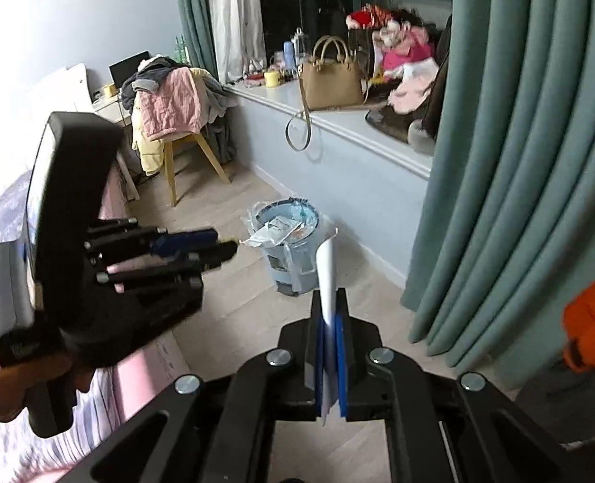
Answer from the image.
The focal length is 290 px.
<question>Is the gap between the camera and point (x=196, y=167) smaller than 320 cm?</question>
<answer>yes</answer>
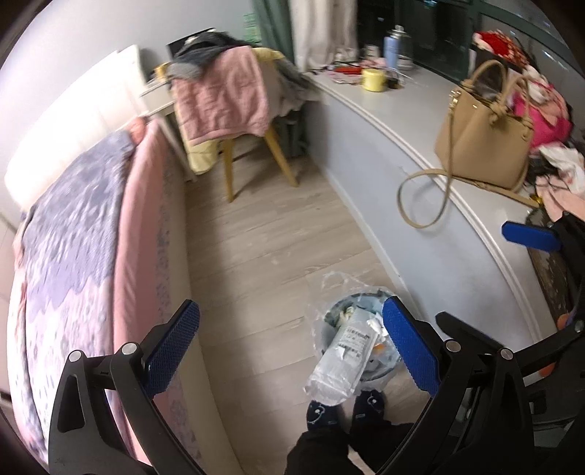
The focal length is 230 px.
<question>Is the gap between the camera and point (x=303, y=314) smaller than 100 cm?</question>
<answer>yes</answer>
